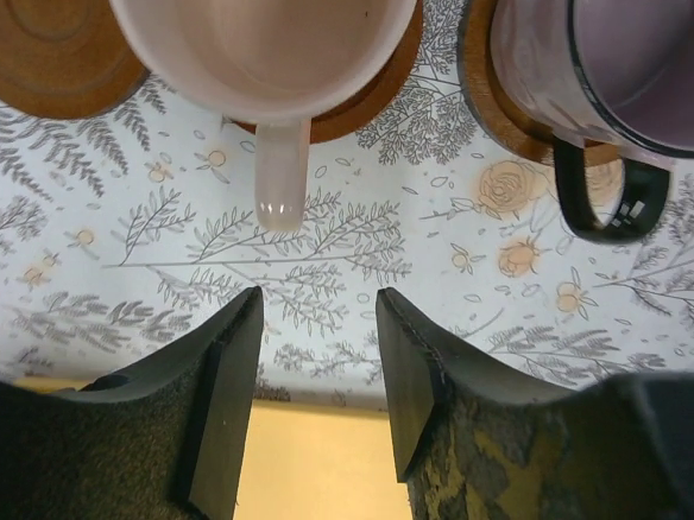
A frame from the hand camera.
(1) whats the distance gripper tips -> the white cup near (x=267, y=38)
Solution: about 12.9 cm
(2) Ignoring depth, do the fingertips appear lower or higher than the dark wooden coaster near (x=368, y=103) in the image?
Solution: lower
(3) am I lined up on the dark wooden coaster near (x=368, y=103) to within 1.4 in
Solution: yes
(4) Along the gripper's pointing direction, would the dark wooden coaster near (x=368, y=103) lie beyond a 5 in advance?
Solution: no
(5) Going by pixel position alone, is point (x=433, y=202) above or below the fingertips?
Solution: above
